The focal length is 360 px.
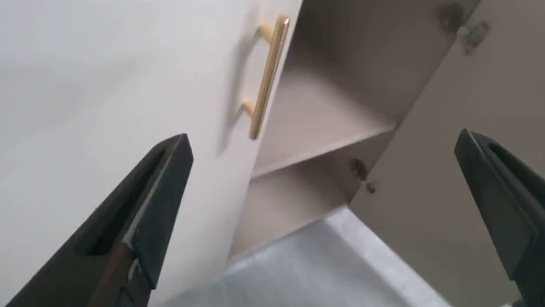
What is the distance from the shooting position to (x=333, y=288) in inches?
36.18

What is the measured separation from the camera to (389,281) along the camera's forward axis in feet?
3.221

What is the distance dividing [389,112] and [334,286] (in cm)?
47.7

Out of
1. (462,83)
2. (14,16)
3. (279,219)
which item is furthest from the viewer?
(279,219)

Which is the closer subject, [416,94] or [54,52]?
[54,52]

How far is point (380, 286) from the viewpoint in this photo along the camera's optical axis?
0.962m

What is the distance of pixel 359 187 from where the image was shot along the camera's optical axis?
0.876m

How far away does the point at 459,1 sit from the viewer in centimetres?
56.7

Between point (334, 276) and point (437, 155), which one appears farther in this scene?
point (334, 276)

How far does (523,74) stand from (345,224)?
2.122 feet

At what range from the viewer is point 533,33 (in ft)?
1.630

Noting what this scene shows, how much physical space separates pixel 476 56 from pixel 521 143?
15.8 centimetres

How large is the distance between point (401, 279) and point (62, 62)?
98.9cm

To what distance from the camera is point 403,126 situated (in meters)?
0.725

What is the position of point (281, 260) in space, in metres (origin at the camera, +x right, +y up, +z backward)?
(0.026, -0.273, -0.921)

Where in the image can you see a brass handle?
(269, 73)

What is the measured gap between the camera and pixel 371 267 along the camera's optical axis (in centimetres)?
99.1

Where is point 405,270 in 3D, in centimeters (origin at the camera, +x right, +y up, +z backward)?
(38.7, -33.9, -101.3)

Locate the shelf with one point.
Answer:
(317,123)
